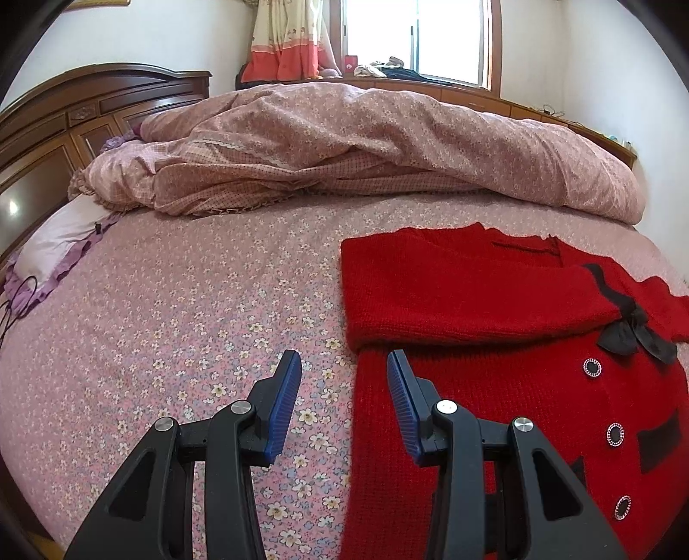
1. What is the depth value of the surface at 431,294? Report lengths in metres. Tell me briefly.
I'd say 0.223m.
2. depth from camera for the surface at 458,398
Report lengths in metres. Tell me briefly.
0.158m.
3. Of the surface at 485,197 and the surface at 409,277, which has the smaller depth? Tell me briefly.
The surface at 409,277 is closer.
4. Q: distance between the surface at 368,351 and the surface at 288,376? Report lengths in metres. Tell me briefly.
That's roughly 0.099m.
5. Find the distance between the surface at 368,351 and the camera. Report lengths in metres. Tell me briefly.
0.188m from the camera.
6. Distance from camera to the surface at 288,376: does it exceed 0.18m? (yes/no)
no
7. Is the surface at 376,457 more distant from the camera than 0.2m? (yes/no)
no
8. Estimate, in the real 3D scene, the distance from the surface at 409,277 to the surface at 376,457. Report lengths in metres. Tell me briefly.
It comes to 0.159m.
